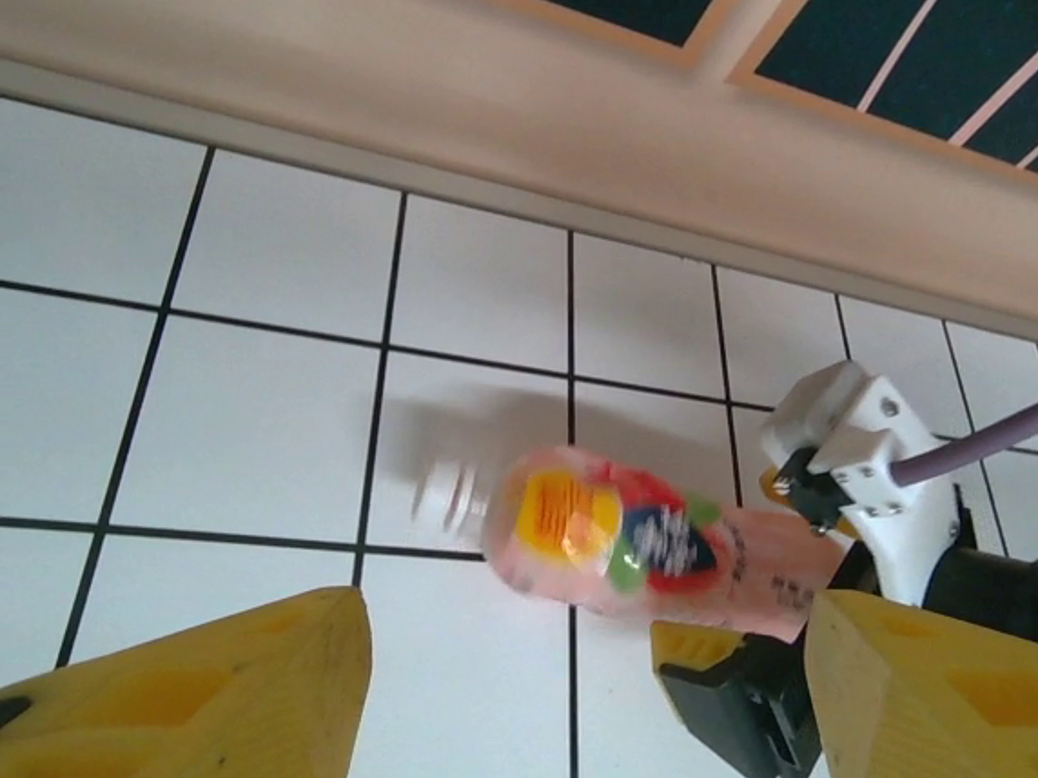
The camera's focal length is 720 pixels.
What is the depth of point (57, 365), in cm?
29.9
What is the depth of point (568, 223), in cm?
44.3
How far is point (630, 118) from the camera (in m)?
0.410
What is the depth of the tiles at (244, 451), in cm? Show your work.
Actual span ≈ 9.3 cm
Edges: (234, 532), (261, 332)
Apparent span = √((261 - 234)² + (532 - 332)²) = 202 px
Distance from the camera = focal length × actual span / apparent span = 720 × 9.3 / 202 = 33.1 cm
